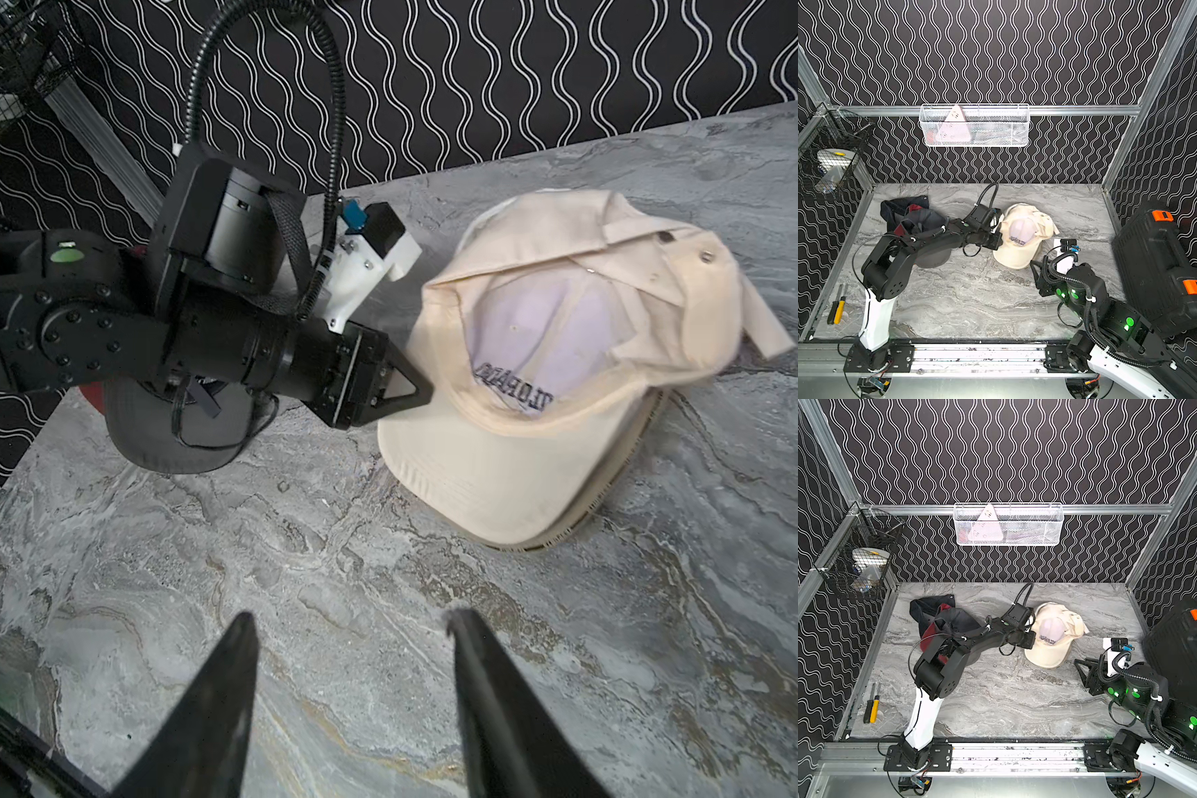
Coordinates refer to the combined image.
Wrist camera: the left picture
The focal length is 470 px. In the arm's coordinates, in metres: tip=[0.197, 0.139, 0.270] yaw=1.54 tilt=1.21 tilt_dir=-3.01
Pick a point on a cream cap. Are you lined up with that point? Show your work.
Cream cap: at (509, 464)
Spot straight below the gripper: (529, 750)
Offset right in the image ≈ 0.026 m (measured in the arm's xy plane; from this camera angle, the point appears left of the landing spot)
Offset up in the image ≈ 0.133 m
Image right, in the arm's axes = (cos(yaw), sin(yaw)) = (cos(1.54), sin(1.54)) = (0.031, 1.000)
Image up, in the arm's axes = (-sin(yaw), cos(yaw)) = (-1.000, 0.031)
Move = offset right × image right + offset up × image up = 0.026 × (0.031, 1.000) + 0.133 × (-1.000, 0.031) = (-0.132, 0.030) m
Target = tip + move = (0.197, 0.139) + (-0.132, 0.030) = (0.065, 0.169) m
Length of the move = √((-0.132)² + 0.030²) = 0.135 m
Lined up (within 0.02 m)? 0.135 ≥ 0.02, so no
